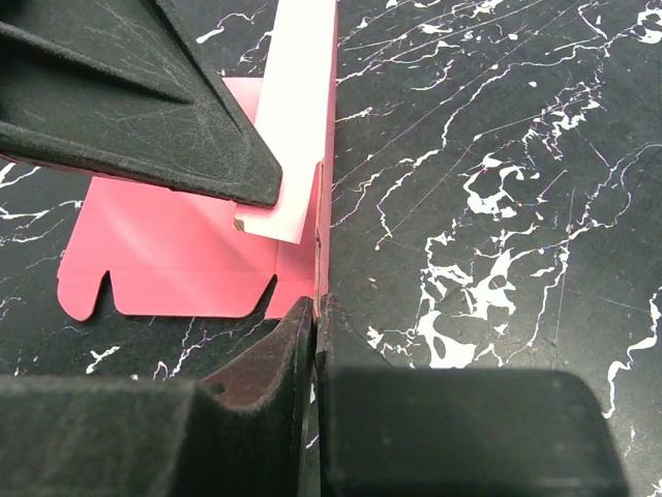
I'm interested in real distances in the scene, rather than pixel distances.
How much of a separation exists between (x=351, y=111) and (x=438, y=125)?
0.052 meters

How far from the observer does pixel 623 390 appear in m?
0.177

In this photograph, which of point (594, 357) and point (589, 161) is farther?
point (589, 161)

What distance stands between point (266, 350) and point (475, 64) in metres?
0.260

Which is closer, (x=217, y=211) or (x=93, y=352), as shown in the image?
(x=93, y=352)

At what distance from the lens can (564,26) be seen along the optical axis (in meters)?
0.305

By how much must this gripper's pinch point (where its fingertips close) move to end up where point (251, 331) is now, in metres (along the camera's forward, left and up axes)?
(0.049, 0.030, -0.018)

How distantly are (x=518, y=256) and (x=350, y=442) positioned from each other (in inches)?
7.84

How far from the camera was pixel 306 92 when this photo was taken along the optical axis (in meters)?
0.154

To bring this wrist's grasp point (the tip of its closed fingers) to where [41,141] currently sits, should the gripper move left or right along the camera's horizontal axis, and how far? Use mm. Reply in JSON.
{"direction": "left", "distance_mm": 61}

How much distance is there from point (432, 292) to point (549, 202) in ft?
0.270

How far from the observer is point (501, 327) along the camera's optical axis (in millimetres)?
194

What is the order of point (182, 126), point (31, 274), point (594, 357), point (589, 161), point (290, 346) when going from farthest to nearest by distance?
point (589, 161) > point (31, 274) > point (594, 357) > point (182, 126) > point (290, 346)

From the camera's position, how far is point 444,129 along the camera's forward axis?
0.257 m

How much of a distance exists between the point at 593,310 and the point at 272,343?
161 mm

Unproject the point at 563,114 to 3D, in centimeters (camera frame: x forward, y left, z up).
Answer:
(26.0, -13.7, 7.9)

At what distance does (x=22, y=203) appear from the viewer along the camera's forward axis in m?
0.244

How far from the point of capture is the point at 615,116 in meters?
0.258

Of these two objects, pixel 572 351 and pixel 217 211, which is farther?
pixel 217 211

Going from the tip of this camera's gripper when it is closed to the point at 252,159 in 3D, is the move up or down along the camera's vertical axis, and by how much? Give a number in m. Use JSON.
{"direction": "up", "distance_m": 0.044}

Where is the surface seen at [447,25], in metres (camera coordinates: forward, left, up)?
(0.310, -0.081, 0.155)

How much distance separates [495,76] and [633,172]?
0.100 meters

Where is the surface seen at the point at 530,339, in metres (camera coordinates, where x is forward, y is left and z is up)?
(0.190, -0.086, -0.039)

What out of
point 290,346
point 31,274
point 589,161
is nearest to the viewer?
point 290,346

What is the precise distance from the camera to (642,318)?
19.3 centimetres

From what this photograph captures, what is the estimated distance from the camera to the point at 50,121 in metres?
0.110

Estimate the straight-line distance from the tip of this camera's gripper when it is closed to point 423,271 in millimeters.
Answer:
78
